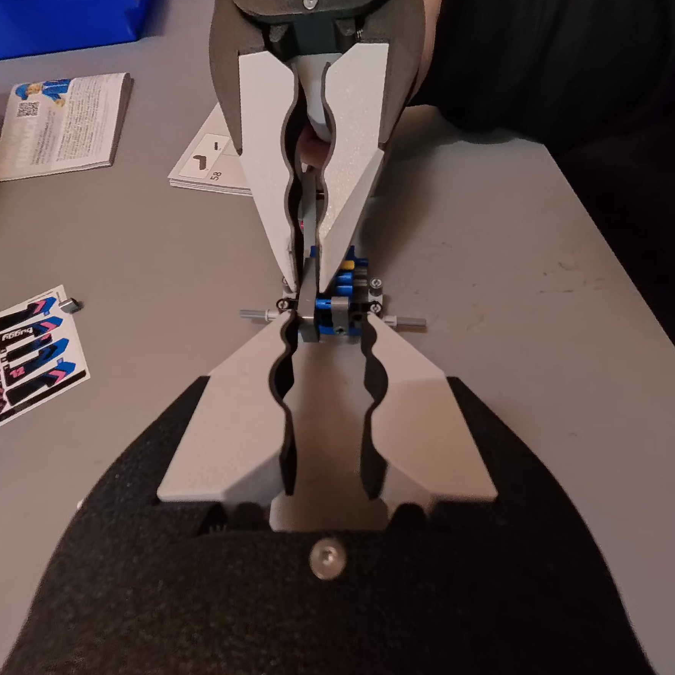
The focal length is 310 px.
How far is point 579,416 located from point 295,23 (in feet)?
0.723

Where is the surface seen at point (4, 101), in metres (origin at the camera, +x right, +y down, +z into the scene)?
(-0.333, -0.234, 0.308)

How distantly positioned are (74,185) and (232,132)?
0.666 ft

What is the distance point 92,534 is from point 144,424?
0.397 feet

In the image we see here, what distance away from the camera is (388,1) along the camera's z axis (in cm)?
12.9

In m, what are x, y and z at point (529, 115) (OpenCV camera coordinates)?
(0.139, -0.160, 0.232)

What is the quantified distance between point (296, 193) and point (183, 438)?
4.55 inches

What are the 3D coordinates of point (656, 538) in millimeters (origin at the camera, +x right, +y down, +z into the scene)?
(135, 86, 129)

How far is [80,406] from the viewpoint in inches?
6.49

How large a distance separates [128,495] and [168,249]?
194 mm

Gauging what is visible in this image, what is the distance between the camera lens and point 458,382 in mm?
94

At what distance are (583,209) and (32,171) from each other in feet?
1.389

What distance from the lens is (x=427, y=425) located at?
0.259ft

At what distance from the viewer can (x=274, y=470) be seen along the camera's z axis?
6.7 cm

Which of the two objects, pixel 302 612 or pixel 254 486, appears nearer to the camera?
pixel 302 612

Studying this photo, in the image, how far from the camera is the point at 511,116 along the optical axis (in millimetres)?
235

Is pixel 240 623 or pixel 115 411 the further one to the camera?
pixel 115 411

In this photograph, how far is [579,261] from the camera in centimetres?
19.5

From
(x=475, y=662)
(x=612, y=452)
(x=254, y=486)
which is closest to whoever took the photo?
(x=475, y=662)

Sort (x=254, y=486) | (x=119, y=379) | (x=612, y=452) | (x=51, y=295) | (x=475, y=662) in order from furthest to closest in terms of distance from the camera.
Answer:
(x=51, y=295) → (x=119, y=379) → (x=612, y=452) → (x=254, y=486) → (x=475, y=662)

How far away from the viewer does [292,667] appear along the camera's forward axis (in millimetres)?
38

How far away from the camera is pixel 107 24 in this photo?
335mm

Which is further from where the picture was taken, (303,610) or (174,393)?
(174,393)
